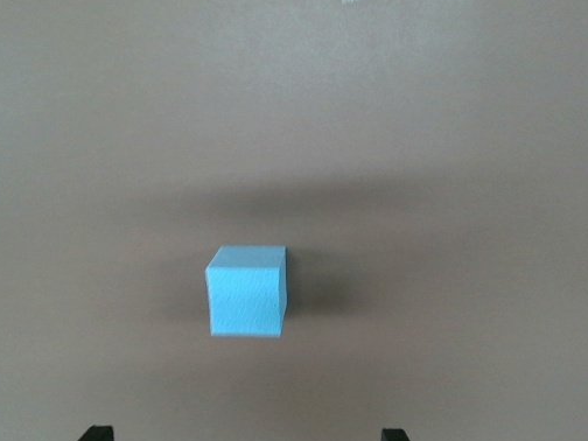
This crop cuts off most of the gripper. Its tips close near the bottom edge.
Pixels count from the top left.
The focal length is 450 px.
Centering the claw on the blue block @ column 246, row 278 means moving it 1.5 cm to the left and 3.5 cm up.
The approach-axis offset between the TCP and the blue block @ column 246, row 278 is 20.4 cm.
